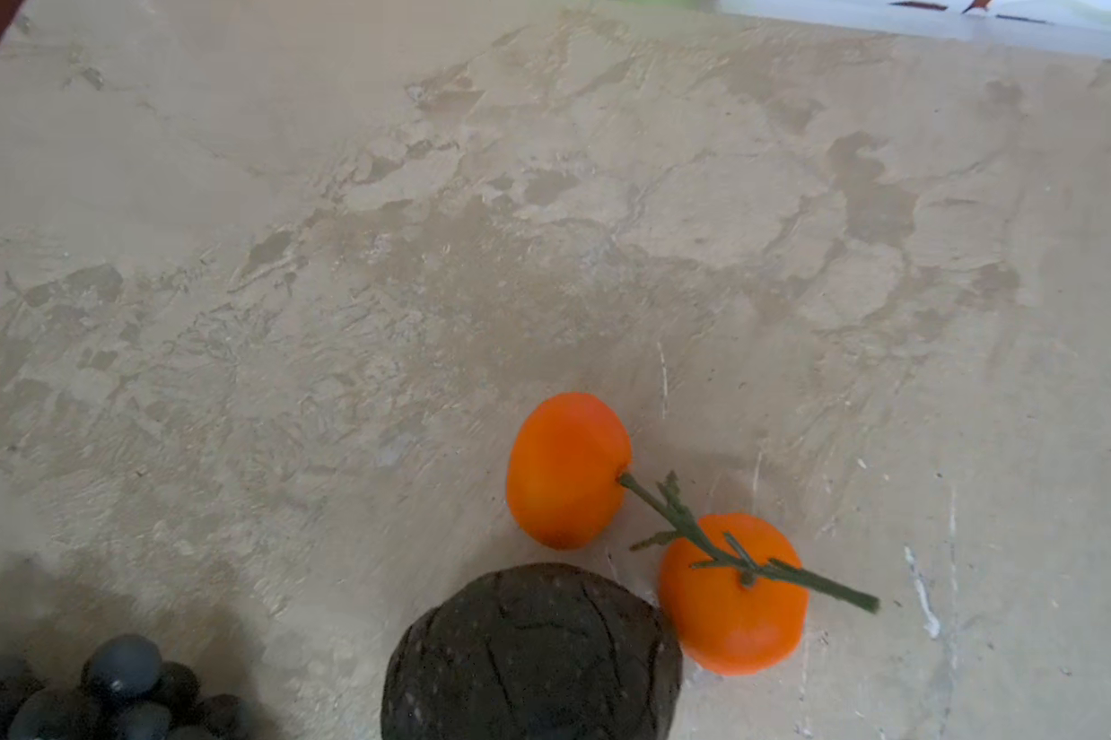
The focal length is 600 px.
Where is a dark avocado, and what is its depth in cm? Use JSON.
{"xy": [531, 683], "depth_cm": 13.6}
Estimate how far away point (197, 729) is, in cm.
16.2
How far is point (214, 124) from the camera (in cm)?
26.3
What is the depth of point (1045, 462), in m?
0.198
